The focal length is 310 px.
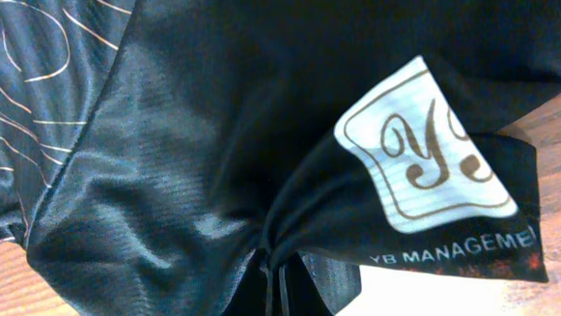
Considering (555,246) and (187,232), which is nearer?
(555,246)

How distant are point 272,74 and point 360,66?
0.028 meters

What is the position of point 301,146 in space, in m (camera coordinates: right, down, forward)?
(0.007, -0.004, 0.109)

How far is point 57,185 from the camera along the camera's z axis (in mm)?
129

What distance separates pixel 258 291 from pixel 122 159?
85 millimetres

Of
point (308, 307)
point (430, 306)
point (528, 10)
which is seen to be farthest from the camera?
point (430, 306)

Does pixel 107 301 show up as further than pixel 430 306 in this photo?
Yes

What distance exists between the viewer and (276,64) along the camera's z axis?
0.329 ft

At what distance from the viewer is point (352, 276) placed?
4.50 inches

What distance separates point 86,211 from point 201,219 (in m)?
0.053

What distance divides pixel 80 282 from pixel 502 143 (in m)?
0.174

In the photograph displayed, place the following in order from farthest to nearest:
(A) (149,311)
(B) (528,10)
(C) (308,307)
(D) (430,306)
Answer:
(A) (149,311), (D) (430,306), (B) (528,10), (C) (308,307)

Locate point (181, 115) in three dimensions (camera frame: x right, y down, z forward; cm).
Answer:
(-3.6, -1.5, 11.1)

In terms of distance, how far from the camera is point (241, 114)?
0.351ft

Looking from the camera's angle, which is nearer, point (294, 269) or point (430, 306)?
point (294, 269)

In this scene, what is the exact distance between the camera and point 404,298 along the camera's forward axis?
0.367 feet

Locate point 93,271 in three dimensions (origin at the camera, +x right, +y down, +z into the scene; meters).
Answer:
(-0.084, 0.051, 0.139)

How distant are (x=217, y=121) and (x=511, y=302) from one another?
116mm

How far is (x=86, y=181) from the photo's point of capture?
0.416 ft

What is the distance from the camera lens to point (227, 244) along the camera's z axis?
0.120m

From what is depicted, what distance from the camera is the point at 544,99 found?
0.285ft

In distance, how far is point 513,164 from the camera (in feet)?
0.304

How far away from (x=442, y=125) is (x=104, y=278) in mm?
149
